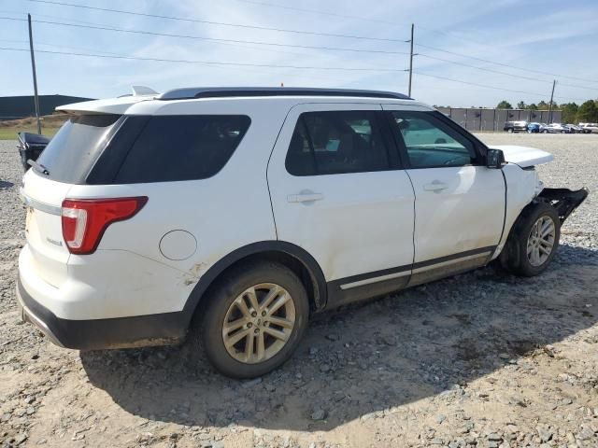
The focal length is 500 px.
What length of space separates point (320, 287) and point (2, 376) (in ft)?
7.14

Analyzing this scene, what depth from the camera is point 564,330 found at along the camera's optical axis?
3904 mm

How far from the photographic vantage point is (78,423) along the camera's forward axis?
9.32 ft

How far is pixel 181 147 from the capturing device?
2932mm

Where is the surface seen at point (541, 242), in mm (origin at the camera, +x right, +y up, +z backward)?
(2444, -184, -5043)

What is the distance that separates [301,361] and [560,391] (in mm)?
1653

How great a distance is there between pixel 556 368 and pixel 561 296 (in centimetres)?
145

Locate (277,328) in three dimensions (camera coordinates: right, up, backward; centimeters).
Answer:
(-15, -69, -334)

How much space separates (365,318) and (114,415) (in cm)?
210

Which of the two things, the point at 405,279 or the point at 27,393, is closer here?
the point at 27,393

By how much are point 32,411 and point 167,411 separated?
2.60 ft

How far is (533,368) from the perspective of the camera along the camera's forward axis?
132 inches

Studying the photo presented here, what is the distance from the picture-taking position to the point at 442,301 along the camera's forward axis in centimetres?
454

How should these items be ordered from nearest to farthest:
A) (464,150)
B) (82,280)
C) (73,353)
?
1. (82,280)
2. (73,353)
3. (464,150)

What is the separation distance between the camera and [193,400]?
3064mm

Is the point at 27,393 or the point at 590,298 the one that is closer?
the point at 27,393

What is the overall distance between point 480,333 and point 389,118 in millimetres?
1822

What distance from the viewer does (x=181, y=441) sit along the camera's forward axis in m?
2.71

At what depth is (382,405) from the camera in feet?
9.80

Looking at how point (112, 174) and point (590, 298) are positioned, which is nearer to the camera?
point (112, 174)

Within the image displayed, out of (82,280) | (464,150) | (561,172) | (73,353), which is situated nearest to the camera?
(82,280)

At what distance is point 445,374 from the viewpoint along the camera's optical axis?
3311 mm

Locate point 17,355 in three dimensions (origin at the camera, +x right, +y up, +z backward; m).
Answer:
(-2.01, -0.93, -3.56)
